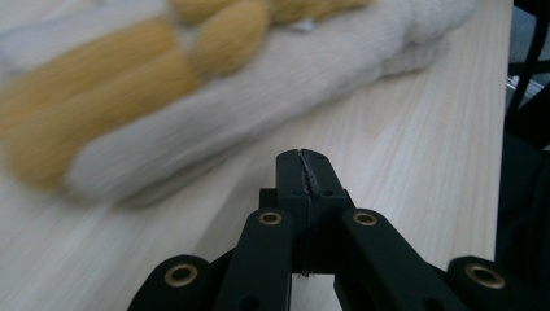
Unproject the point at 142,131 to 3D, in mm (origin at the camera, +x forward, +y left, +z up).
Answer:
(103, 49, 9)

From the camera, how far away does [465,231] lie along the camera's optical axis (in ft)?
0.418

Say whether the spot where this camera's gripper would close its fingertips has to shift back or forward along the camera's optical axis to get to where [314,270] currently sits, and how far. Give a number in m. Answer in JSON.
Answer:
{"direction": "back", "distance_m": 0.036}

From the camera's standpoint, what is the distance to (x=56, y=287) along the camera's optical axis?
0.090m

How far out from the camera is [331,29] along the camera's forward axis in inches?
5.05

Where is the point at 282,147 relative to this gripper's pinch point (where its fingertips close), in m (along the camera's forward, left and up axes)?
(0.013, 0.006, 0.011)

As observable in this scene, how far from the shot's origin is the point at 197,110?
10.8 cm

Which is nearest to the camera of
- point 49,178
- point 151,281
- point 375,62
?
point 151,281

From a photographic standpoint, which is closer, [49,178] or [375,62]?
[49,178]

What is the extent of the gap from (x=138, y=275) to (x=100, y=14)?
123mm

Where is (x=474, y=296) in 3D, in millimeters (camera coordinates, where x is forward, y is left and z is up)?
(50, -36, -25)

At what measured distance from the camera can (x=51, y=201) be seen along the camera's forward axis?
10.0 centimetres

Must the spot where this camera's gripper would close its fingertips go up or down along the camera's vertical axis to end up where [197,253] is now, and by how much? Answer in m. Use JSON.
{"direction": "down", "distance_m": 0.028}

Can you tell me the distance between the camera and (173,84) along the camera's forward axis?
0.109m

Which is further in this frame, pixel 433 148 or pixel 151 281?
pixel 433 148

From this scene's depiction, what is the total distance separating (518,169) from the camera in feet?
0.816

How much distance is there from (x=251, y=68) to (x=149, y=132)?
4.7cm

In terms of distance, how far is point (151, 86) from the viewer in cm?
10.7

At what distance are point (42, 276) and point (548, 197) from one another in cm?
32.8

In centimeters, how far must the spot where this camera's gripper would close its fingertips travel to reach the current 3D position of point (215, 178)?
3.4

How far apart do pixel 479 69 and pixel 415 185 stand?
0.329 feet

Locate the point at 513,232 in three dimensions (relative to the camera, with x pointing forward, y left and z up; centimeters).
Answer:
(22.0, -18.8, -6.1)

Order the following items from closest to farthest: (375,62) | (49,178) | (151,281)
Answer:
(151,281) → (49,178) → (375,62)

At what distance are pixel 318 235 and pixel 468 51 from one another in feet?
0.578

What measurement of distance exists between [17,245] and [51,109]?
1.86 inches

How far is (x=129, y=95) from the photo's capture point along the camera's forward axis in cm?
10.4

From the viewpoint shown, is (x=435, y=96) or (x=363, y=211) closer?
(x=363, y=211)
